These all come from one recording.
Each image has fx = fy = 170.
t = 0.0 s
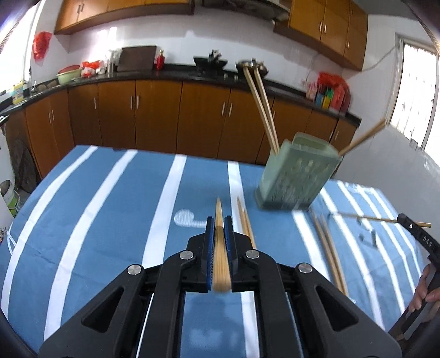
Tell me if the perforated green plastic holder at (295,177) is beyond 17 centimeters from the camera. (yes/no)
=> yes
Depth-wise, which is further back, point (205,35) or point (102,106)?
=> point (205,35)
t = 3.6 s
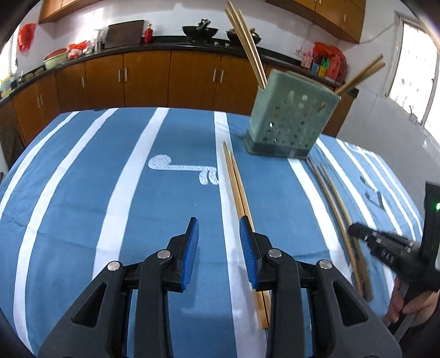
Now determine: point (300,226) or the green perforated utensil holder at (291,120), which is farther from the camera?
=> the green perforated utensil holder at (291,120)
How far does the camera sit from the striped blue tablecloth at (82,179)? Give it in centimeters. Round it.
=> 18 centimeters
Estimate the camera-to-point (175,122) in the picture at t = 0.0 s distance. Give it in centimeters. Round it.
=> 132 centimeters
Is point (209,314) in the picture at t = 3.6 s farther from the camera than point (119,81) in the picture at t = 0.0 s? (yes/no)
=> no
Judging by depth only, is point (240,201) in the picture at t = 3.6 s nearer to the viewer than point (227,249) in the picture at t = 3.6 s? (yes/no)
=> no
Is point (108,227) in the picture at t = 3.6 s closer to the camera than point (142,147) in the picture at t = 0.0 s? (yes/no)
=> yes
